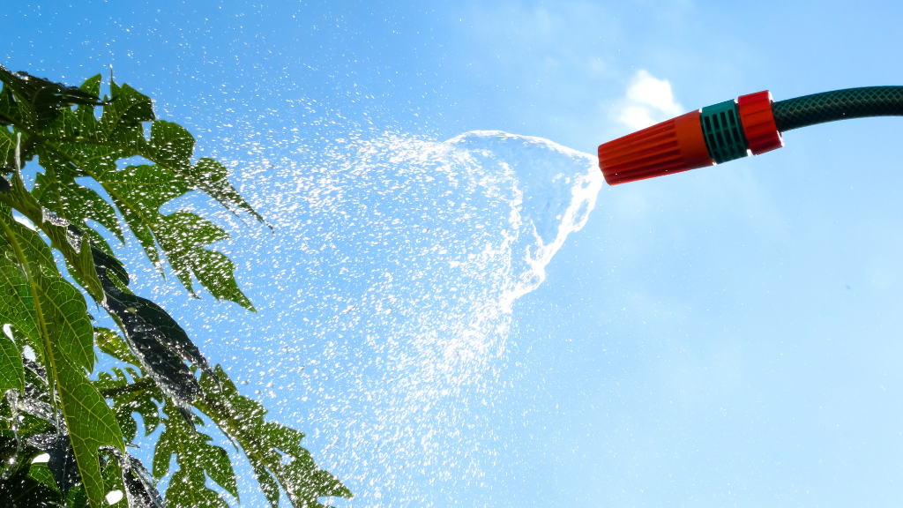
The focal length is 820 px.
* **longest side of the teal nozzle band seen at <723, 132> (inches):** 1.3
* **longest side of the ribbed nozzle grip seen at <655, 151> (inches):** 2.6
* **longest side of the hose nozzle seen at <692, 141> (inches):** 4.3
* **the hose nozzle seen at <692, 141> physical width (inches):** 1.3
